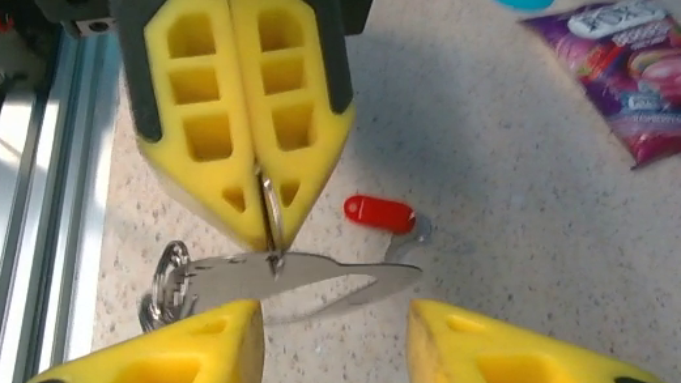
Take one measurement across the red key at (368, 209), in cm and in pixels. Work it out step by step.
True span ~ 4.9 cm
Opposite edges: (344, 202), (414, 223)
Span in pixels = sqrt((414 - 344)**2 + (223 - 202)**2) = 73 px
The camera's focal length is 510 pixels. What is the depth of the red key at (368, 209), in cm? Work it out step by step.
Distance from the camera = focal length * true span / span in pixels = 510 * 4.9 / 73 = 34.2 cm
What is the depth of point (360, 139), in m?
0.380
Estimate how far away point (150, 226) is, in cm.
32.7
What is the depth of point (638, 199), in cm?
37.5
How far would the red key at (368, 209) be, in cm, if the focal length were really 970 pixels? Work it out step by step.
Distance from the camera = focal length * true span / span in pixels = 970 * 4.9 / 73 = 65.1 cm
